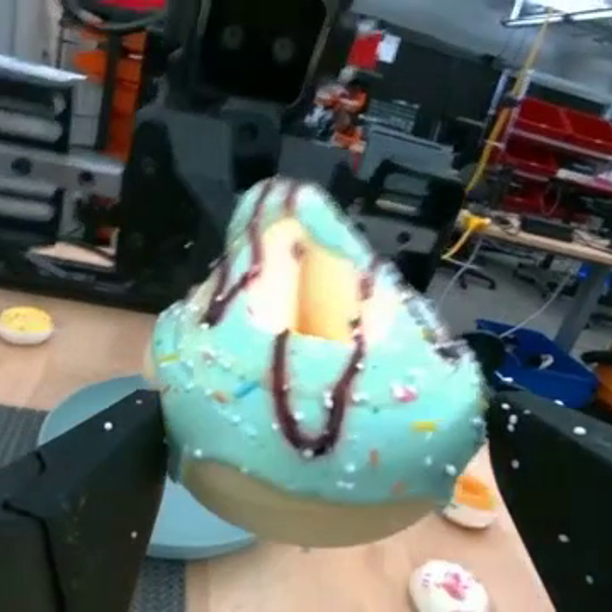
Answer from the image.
<question>What's the minimum gripper opening that fits around the mint-iced donut located at x=318, y=381, in cm?</question>
<answer>It measures about 5.3 cm.</answer>
<question>Depth reading at the white donut located at x=447, y=589, in cm?</question>
<answer>33.3 cm, roughly.</answer>
<question>How far is the mint-iced donut located at x=318, y=381 from where the picture was taken, in cm?</question>
<answer>Estimated at 8.9 cm.</answer>
